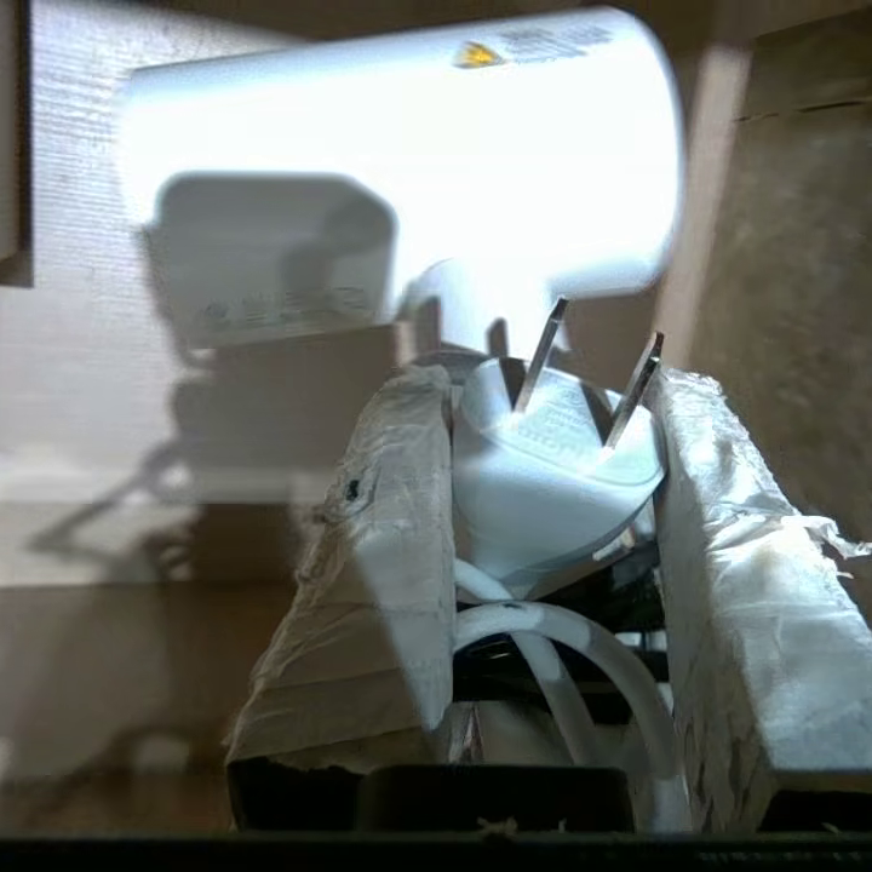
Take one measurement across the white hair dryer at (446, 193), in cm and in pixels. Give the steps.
True size ≈ 11.4 cm
Endpoints: (148, 232), (681, 163)
Size in pixels = sqrt((681 - 148)^2 + (232 - 163)^2) = 537 px
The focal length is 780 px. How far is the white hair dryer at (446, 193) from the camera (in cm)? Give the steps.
Distance from the camera = focal length * true size / size in pixels = 780 * 11.4 / 537 = 16.6 cm
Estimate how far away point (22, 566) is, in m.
0.38
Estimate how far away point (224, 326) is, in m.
0.17
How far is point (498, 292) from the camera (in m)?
0.17
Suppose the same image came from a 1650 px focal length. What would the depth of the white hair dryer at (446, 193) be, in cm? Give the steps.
Distance from the camera = focal length * true size / size in pixels = 1650 * 11.4 / 537 = 35.0 cm
